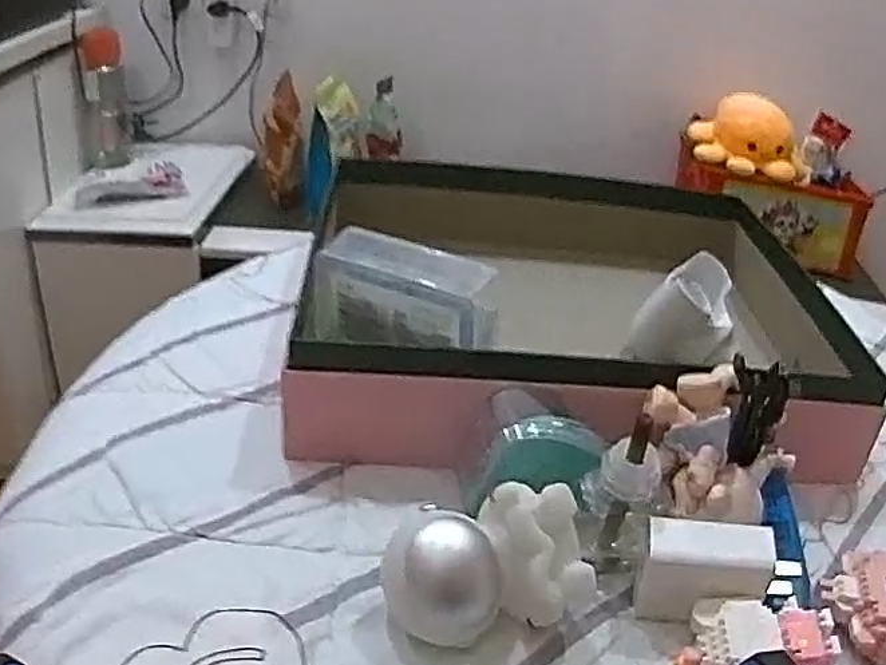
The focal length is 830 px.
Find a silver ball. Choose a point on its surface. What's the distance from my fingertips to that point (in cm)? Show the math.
Where the fingertips would meet: pixel (373, 636), depth ~ 13.1 cm
Silver ball: pixel (435, 569), depth ~ 27.4 cm
Forward = object depth - fingertip depth = 27.4 - 13.1 = 14.3 cm
Right of the fingertips ~ 2.1 cm
Down from the fingertips ~ 1.5 cm
Total distance = sqrt(forward**2 + right**2 + down**2) = sqrt(14.3**2 + 2.1**2 + 1.5**2) = 14.5 cm
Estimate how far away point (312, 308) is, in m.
0.40
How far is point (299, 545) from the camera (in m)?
0.32
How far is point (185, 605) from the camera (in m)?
0.29
